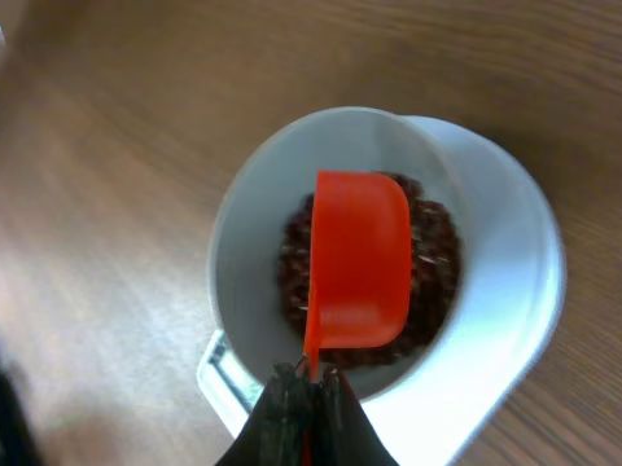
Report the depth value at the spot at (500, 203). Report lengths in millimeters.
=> Somewhere near 175 millimeters.
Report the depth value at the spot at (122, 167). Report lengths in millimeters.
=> Somewhere near 432 millimeters.
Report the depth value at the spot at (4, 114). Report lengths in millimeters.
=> Somewhere near 671 millimeters.
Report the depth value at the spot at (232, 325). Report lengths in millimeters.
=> Somewhere near 190 millimeters.
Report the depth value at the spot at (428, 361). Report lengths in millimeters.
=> Somewhere near 136 millimeters.
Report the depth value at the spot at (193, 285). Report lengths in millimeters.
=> Somewhere near 333 millimeters.
